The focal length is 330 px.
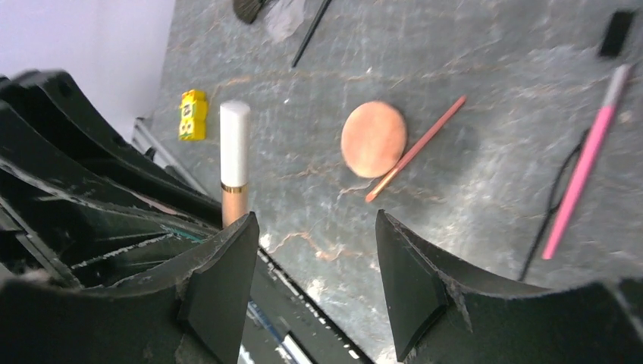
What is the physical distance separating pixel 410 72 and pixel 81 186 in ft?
0.720

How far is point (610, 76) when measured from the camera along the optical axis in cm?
16.8

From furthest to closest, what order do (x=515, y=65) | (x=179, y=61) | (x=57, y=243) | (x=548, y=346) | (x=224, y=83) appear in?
(x=179, y=61) → (x=224, y=83) → (x=515, y=65) → (x=57, y=243) → (x=548, y=346)

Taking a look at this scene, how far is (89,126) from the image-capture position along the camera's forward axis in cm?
15.8

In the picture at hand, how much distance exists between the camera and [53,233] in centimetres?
14.7

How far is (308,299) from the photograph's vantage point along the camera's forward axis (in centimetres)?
31.7

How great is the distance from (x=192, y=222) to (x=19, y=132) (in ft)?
0.255

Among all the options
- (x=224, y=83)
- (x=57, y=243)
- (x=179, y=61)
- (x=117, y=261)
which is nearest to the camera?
(x=57, y=243)

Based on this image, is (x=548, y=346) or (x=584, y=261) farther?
(x=584, y=261)

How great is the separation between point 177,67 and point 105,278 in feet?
1.528

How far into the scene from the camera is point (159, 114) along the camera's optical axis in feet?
1.948

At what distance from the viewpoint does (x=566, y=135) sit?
18.0cm

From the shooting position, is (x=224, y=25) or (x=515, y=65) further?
(x=224, y=25)

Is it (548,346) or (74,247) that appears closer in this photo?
(548,346)

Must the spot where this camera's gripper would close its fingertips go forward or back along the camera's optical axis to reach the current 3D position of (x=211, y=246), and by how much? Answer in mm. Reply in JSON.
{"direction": "back", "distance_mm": 48}

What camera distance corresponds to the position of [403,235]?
0.360 feet

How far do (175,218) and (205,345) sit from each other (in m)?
0.096

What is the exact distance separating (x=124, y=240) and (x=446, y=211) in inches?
7.70

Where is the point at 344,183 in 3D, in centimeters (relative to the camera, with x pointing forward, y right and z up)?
(28.9, 2.2, -0.1)

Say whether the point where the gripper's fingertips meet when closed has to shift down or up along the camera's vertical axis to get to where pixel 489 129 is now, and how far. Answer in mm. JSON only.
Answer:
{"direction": "up", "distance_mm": 51}

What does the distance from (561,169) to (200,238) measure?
200 mm

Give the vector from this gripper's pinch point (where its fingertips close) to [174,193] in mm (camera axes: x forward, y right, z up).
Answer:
(28, -77, 11)

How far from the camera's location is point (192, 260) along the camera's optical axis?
0.295 ft

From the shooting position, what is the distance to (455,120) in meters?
0.223

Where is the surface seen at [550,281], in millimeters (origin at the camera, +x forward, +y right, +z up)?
(183, 130, -56)

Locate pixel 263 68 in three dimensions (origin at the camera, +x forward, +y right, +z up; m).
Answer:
(0.377, -0.065, 0.132)

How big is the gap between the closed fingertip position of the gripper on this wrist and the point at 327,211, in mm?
154
